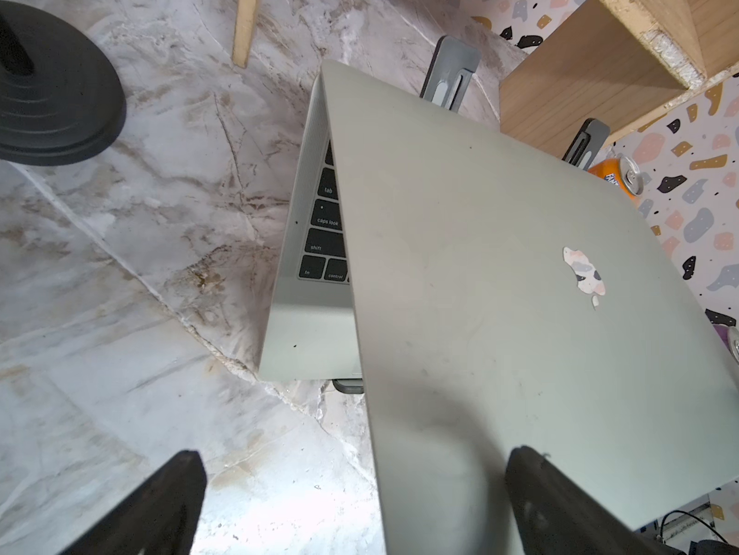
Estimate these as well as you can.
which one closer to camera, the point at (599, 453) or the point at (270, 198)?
the point at (599, 453)
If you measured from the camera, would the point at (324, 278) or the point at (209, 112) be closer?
the point at (324, 278)
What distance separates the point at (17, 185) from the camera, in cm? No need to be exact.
21 cm
